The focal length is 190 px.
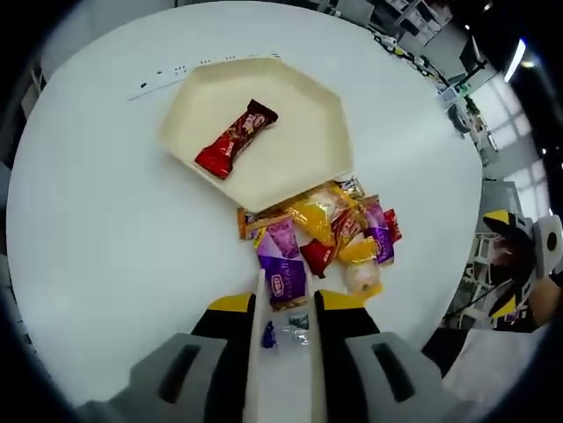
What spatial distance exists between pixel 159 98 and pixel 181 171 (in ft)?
0.41

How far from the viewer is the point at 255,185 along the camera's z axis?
172 millimetres

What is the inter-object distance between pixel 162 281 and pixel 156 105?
20.4cm

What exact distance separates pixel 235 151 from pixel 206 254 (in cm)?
9.6

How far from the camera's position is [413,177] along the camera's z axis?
0.27m

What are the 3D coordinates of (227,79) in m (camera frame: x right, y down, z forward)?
(-0.076, -0.172, 0.191)

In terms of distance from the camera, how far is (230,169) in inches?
6.28

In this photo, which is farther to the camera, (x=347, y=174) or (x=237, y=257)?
(x=347, y=174)

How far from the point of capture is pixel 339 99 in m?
0.21

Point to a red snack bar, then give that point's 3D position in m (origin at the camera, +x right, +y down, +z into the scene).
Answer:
(236,138), at (-0.046, -0.068, 0.163)

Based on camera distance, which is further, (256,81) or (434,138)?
(434,138)

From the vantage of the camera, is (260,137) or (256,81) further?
(256,81)

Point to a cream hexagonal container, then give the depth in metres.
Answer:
[299, 168], 0.192 metres

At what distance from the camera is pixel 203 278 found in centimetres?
14.2

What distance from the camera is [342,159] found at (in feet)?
0.62

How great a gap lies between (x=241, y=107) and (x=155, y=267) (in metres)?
0.19

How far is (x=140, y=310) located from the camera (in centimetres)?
11.2

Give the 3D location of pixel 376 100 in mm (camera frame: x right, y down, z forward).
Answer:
(188, -227, 301)

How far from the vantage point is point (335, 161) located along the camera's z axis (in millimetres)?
195

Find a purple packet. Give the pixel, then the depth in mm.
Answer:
(284, 273), 147 mm
